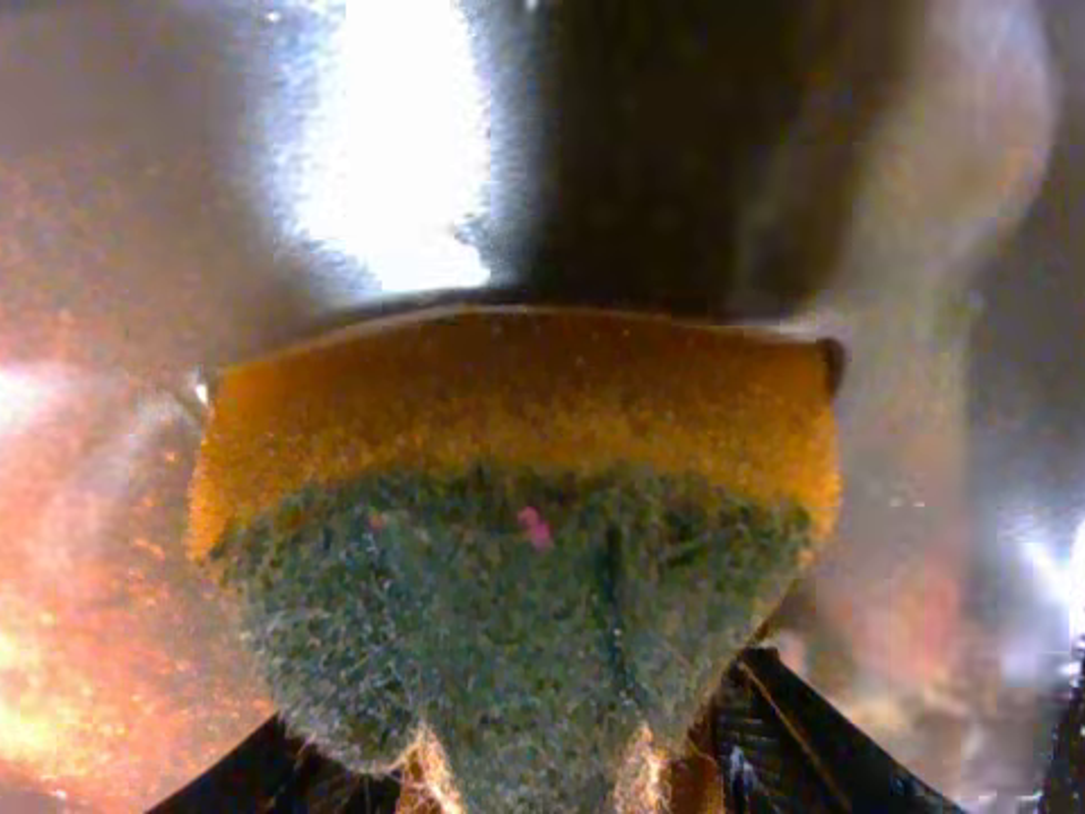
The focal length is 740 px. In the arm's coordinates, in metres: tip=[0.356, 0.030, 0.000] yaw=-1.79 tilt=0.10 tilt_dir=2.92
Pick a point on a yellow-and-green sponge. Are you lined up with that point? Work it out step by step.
Yellow-and-green sponge: at (518, 523)
Spot straight below the gripper: (554, 672)
Offset right in the image ≈ -0.003 m
Offset up in the image ≈ 0.040 m
Image right, in the arm's axes = (cos(yaw), sin(yaw)) = (cos(-1.79), sin(-1.79)) = (-0.217, -0.976)
Image up, in the arm's axes = (-sin(yaw), cos(yaw)) = (0.976, -0.217)
Move = offset right × image right + offset up × image up = -0.003 × (-0.217, -0.976) + 0.040 × (0.976, -0.217) = (0.040, -0.006) m
New position = tip + move = (0.356, 0.030) + (0.040, -0.006) = (0.396, 0.024) m
Distance to move = √(0.040² + (-0.006)²) = 0.040 m
Lined up (within 0.02 m)? 0.040 ≥ 0.02, so no
